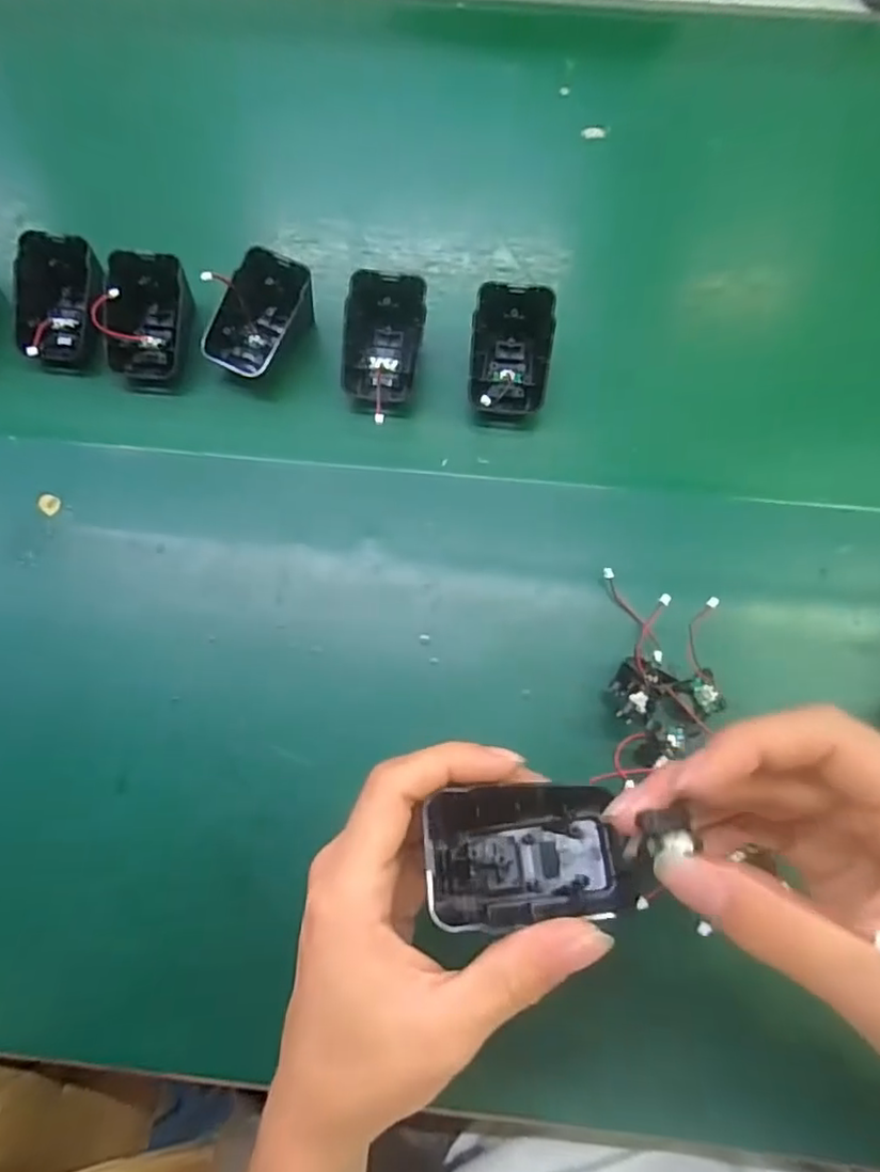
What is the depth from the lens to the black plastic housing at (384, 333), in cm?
38.2
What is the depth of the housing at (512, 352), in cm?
37.9
